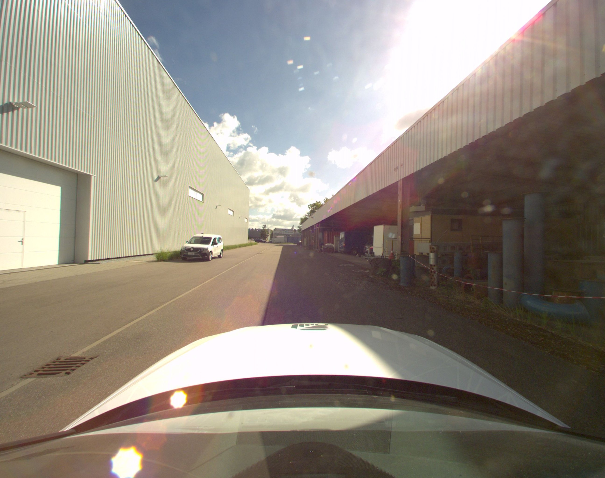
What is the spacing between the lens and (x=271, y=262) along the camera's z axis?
15264 millimetres

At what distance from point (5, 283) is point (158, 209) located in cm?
1153

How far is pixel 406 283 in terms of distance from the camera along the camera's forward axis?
289 inches

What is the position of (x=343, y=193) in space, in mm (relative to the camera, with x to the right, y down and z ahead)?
(2893, -3455, 17879)

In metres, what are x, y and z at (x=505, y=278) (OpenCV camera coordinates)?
(4.35, 0.88, 4.97)

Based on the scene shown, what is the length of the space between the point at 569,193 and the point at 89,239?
88.2 ft

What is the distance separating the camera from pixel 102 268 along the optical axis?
10182mm

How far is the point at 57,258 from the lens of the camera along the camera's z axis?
10398 millimetres

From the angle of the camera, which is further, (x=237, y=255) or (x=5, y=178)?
(x=237, y=255)

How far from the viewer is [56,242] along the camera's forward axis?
1038 centimetres

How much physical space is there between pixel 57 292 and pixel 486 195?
22.2 m

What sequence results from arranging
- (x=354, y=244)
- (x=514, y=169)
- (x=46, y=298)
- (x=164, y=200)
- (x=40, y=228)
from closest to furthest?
(x=46, y=298) → (x=40, y=228) → (x=514, y=169) → (x=164, y=200) → (x=354, y=244)

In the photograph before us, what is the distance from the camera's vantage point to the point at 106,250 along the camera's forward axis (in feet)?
40.9

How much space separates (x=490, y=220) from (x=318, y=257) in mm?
12169

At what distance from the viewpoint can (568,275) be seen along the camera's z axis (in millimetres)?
4776

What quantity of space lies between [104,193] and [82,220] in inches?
68.8

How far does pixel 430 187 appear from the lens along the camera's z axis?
50.6 ft

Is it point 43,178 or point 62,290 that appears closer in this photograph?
point 62,290

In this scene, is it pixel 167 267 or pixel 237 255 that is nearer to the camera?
pixel 167 267

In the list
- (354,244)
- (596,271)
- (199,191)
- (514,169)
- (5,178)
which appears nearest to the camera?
(596,271)

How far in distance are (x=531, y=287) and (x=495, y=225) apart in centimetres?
697

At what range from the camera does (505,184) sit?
13.3m

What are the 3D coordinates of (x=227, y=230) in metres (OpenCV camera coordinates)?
(-13.47, -1.19, 38.40)
